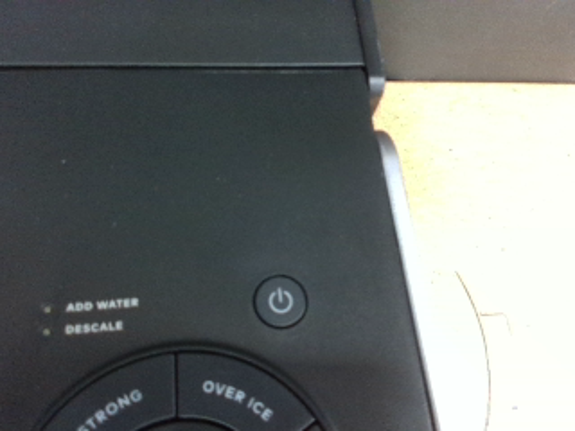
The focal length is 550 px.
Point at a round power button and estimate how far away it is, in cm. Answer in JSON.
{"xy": [281, 297], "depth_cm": 12.5}
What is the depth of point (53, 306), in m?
0.118
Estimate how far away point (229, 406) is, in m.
0.114
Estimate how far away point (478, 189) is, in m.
0.499
